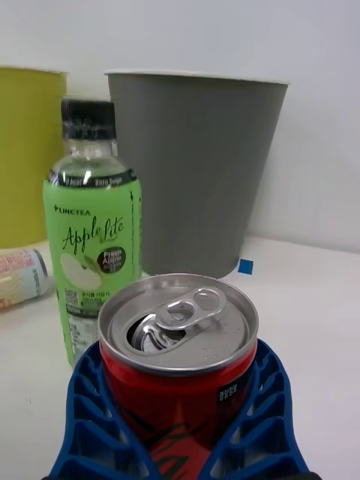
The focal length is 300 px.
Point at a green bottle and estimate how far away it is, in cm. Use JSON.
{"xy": [94, 255], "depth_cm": 18.0}
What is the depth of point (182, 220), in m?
0.321
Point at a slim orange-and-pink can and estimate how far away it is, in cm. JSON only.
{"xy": [19, 279], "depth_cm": 29.1}
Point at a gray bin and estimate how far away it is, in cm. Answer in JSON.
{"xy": [202, 172], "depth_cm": 29.2}
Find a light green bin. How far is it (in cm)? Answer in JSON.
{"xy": [26, 149], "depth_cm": 37.1}
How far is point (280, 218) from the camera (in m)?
0.480
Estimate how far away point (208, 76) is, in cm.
24.1
